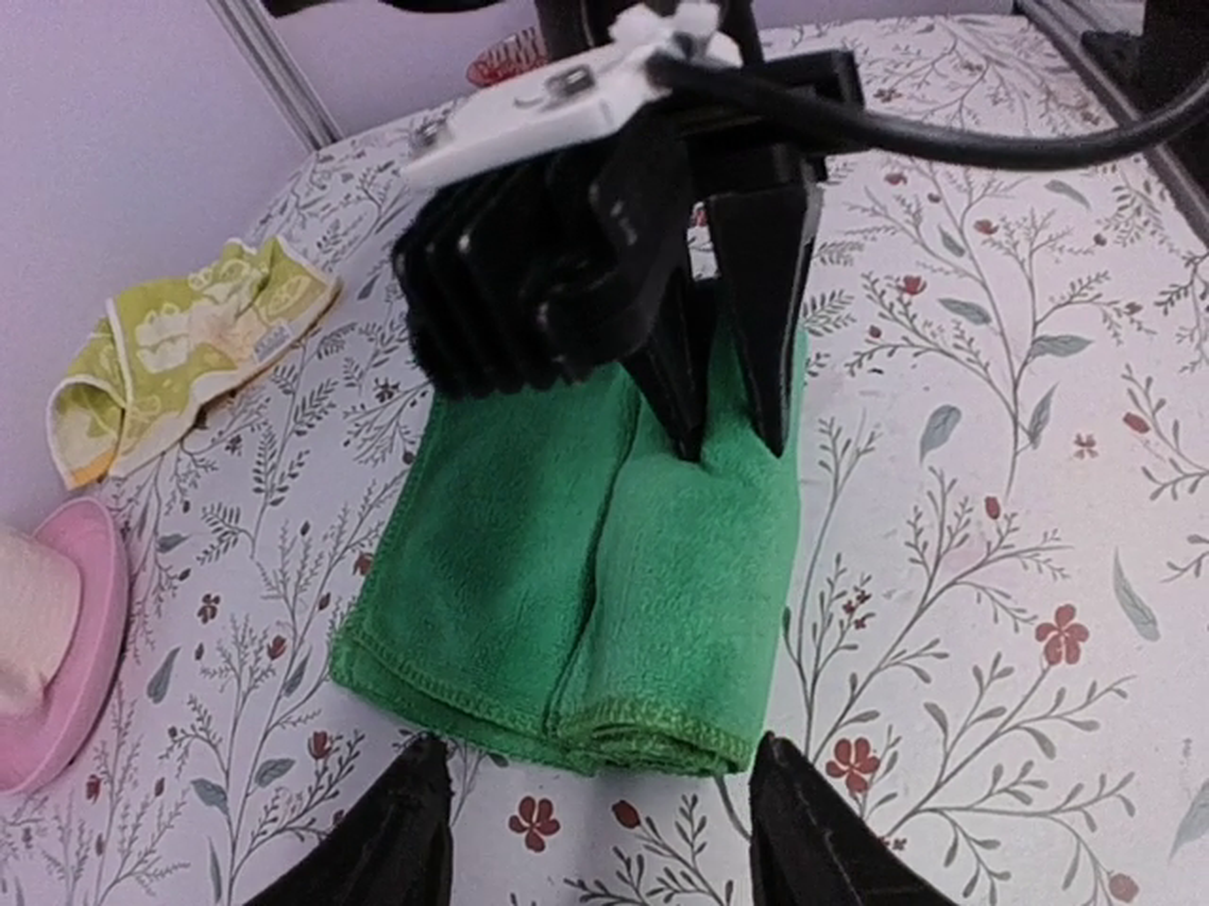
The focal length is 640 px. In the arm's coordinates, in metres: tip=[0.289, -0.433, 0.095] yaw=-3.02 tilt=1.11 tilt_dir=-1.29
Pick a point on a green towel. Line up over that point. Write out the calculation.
Green towel: pixel (569, 608)
Where the gripper would land: (701, 806)
Error right in the picture ≈ -0.036 m
Error up in the picture ≈ 0.063 m
Picture right, in the arm's axes = (cos(yaw), sin(yaw)) = (cos(-3.02), sin(-3.02)) = (-0.993, -0.121)
Picture up, in the arm's axes = (-sin(yaw), cos(yaw)) = (0.121, -0.993)
Move = error right × picture right + error up × picture up = -0.036 × (-0.993, -0.121) + 0.063 × (0.121, -0.993) = (0.043, -0.058) m
Goal = tip + move = (0.289, -0.433) + (0.043, -0.058) = (0.332, -0.491) m
Distance to move = √(0.043² + (-0.058)²) = 0.072 m
Lined up to begin with (within 0.02 m)? 0.072 ≥ 0.02, so no
